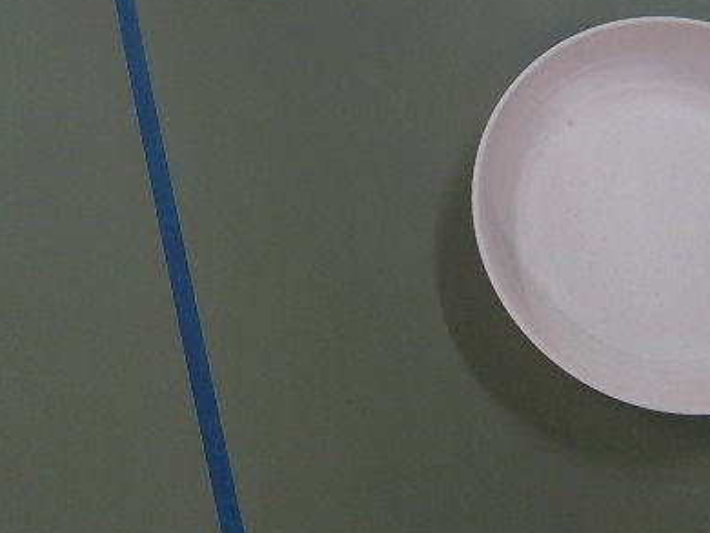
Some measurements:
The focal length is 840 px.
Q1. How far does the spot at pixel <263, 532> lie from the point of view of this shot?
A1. 40.0 cm

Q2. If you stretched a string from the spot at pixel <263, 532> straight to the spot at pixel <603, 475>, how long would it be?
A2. 16.2 cm

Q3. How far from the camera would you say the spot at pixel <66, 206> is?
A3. 43.7 cm

